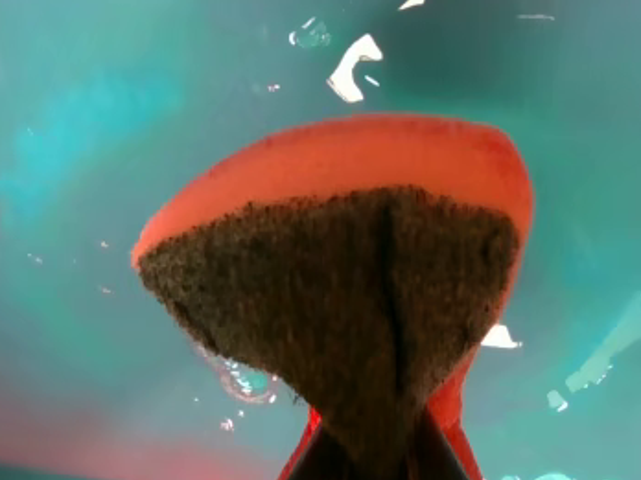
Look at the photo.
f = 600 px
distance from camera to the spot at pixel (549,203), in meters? Approx. 0.177 meters.
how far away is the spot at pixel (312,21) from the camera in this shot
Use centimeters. Approx. 17.0 centimeters.
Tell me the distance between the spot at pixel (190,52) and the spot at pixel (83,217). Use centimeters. Approx. 7.5 centimeters.
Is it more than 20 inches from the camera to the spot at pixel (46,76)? No.
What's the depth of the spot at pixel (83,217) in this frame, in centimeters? Approx. 21.9 centimeters.
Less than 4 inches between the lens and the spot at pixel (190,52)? No.
